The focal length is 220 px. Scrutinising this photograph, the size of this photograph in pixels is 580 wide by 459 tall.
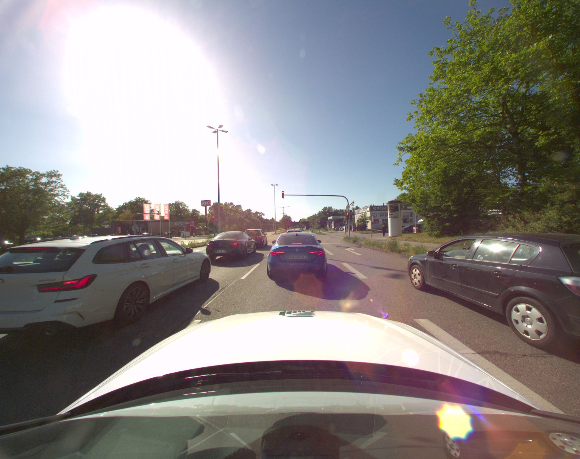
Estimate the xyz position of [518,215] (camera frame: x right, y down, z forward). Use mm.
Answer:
(11258, -657, 10908)

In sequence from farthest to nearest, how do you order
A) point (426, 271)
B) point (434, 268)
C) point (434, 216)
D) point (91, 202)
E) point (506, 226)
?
point (91, 202)
point (434, 216)
point (506, 226)
point (426, 271)
point (434, 268)

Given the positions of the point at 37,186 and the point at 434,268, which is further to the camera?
the point at 37,186

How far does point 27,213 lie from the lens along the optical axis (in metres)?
21.3

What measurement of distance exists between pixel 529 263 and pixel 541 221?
10.3 metres

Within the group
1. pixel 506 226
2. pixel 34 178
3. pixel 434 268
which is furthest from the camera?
pixel 34 178

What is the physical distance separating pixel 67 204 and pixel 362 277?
31886 mm

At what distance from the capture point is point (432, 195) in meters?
15.9

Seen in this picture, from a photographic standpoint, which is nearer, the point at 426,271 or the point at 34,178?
the point at 426,271

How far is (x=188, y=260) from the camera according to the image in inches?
217

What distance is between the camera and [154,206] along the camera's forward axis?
54070 mm

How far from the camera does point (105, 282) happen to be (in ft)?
10.4

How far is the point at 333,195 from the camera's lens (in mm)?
26307

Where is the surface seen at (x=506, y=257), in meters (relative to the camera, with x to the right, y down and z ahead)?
(3.73, 0.50, 3.81)

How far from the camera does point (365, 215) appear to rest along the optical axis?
54250 mm

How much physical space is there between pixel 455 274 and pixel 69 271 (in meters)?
6.14

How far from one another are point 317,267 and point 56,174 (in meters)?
32.2

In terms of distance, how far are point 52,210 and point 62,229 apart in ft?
270

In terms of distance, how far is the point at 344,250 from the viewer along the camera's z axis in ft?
50.0

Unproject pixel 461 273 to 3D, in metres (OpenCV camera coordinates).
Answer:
(3.12, 0.83, 4.04)

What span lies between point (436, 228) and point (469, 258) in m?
14.7

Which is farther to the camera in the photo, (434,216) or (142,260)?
(434,216)

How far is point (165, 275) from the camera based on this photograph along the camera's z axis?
4.48 metres
